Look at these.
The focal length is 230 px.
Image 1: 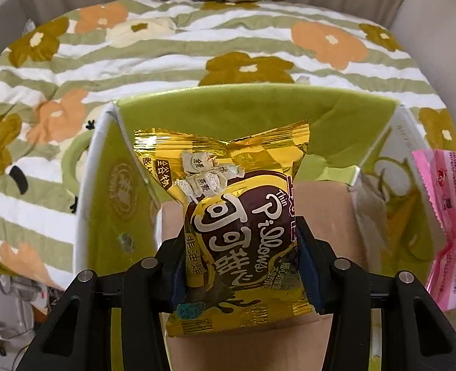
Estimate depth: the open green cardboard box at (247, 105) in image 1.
Around 15.7 cm.
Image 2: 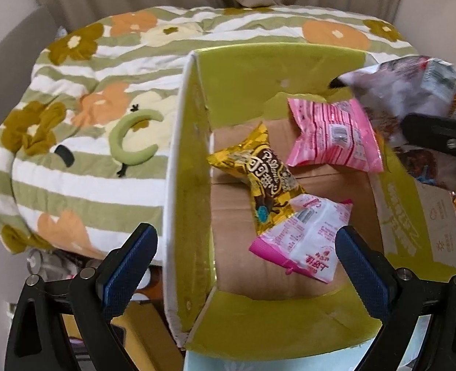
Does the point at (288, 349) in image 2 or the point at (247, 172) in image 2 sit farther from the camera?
I think the point at (247, 172) in image 2.
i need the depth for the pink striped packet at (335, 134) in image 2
24.4 cm from the camera.
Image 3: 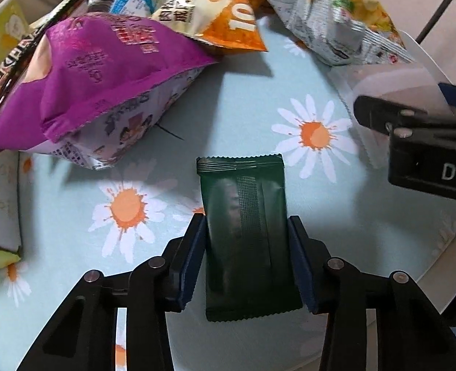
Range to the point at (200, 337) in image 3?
Around 11.3 cm.
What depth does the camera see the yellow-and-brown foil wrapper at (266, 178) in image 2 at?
Around 24.9 cm.
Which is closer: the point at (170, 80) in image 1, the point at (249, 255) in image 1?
The nearer one is the point at (249, 255) in image 1.
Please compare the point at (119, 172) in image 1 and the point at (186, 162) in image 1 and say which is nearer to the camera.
The point at (186, 162) in image 1, I think.
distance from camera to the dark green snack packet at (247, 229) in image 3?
Depth: 11.9 cm.
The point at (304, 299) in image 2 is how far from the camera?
Its depth is about 22.7 cm.
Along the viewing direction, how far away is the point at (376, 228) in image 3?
Depth: 12.5 cm.
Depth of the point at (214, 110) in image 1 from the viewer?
Close to 15.6 cm.
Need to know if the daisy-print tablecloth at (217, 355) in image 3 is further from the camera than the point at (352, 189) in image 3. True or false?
false
